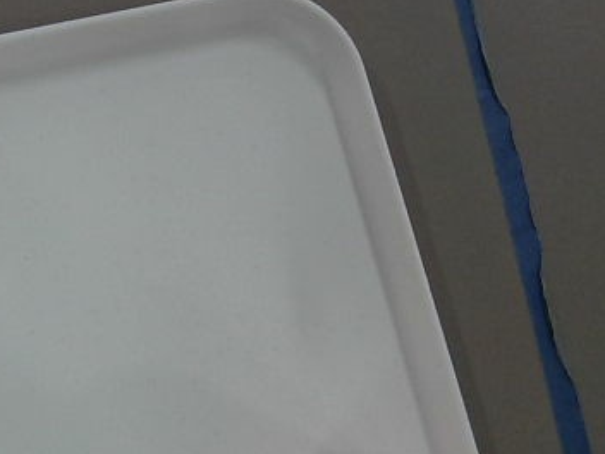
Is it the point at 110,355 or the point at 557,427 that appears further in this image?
the point at 557,427

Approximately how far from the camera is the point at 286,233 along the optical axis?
26.0cm

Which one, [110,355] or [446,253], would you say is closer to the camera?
[110,355]

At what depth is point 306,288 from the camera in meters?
0.259

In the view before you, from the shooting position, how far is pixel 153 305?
0.248m

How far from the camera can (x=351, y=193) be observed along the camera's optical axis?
0.875 ft

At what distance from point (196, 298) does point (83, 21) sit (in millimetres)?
95

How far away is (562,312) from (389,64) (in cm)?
10.3

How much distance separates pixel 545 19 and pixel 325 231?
0.115 meters

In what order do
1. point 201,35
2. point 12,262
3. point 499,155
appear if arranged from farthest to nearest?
point 499,155 → point 201,35 → point 12,262

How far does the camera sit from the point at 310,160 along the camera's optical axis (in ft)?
0.870

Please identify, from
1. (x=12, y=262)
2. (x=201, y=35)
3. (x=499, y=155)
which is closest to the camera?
(x=12, y=262)

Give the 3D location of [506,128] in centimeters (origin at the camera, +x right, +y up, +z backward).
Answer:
(7.1, 3.5, -28.4)

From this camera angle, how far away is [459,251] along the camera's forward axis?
0.900 feet

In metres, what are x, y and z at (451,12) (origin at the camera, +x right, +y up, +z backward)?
(0.053, 0.076, -0.285)

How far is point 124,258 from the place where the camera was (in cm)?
24.8

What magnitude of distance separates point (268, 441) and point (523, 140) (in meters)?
0.135

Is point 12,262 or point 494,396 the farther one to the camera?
point 494,396

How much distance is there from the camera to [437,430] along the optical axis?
262mm

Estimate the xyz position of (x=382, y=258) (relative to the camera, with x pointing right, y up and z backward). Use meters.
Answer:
(0.026, -0.010, -0.265)

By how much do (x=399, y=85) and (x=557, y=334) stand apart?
0.100 meters

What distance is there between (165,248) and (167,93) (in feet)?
0.167

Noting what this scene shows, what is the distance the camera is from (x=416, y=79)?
0.915 feet
